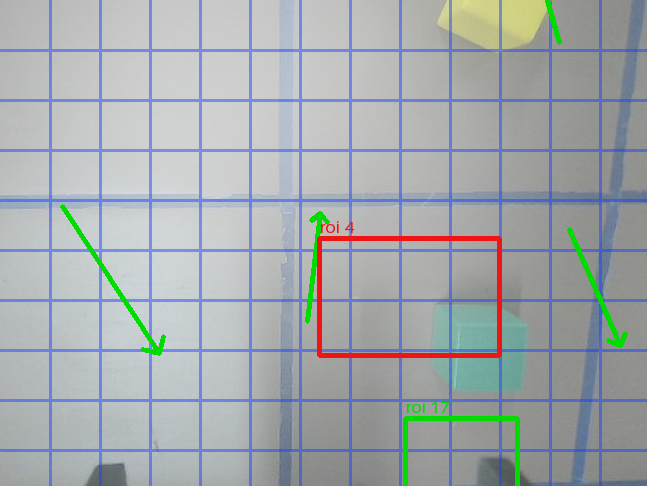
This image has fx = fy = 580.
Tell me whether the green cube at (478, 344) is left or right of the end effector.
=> Right
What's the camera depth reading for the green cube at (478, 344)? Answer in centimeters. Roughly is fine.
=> 39 centimeters
